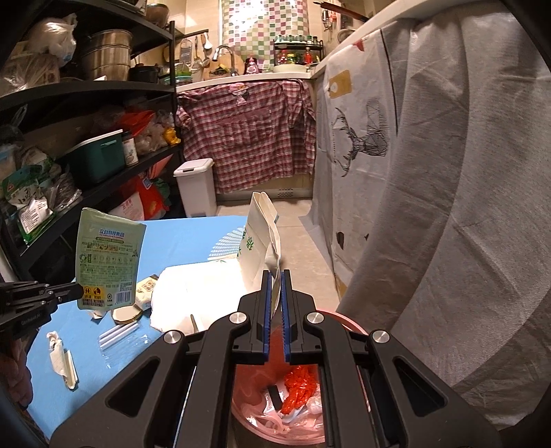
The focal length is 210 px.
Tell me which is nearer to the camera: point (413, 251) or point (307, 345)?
point (307, 345)

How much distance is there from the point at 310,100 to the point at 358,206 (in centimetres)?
84.5

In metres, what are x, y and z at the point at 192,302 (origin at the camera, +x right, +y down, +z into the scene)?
(-0.065, 0.060, 0.149)

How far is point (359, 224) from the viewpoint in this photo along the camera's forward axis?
0.511 m

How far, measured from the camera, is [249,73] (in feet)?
4.446

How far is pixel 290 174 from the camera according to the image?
1.242 metres

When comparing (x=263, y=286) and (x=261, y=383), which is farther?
(x=261, y=383)

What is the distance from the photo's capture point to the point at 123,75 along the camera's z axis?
568 millimetres

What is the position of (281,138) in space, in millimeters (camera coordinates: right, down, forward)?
(38, -512, 1160)

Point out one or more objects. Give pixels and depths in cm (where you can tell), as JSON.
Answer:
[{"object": "white paper bag", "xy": [260, 238], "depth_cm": 15.0}, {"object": "pink trash bin", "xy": [259, 382], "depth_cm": 39.6}, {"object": "clear strip", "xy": [119, 334]}]

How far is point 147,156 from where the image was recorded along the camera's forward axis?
0.864 metres

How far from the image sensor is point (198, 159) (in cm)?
121.4

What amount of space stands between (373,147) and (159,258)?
543mm

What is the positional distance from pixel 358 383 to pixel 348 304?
415 millimetres

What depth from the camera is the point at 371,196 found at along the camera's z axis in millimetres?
436

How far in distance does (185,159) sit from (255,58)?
1.074 meters

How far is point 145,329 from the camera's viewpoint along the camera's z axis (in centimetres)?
28.1

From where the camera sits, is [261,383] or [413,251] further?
[261,383]
